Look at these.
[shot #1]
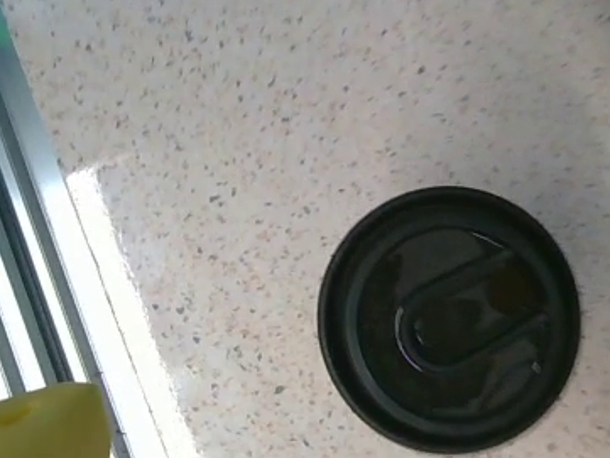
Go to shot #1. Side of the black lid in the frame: right.
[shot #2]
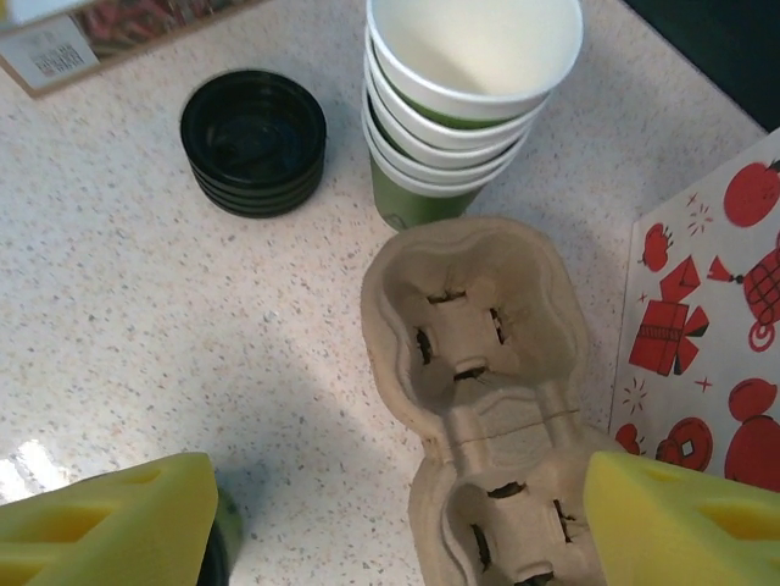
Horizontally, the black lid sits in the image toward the left.
